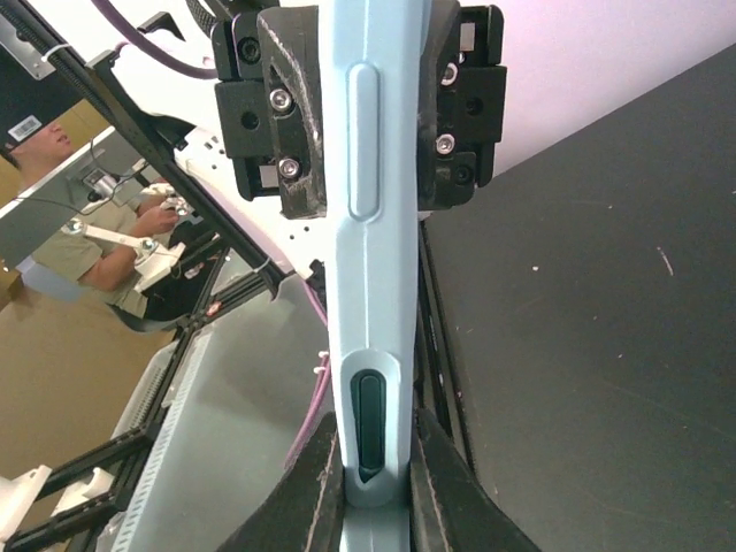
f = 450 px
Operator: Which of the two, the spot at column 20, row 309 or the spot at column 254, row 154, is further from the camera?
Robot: The spot at column 20, row 309
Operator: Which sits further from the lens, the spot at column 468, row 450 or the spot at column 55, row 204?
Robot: The spot at column 55, row 204
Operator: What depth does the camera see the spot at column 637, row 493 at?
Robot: 31 centimeters
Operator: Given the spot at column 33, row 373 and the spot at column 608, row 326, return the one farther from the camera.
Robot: The spot at column 33, row 373
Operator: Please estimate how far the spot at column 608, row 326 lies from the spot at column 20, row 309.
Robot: 266 centimeters
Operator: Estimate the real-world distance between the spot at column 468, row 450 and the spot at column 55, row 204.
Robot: 95 centimeters
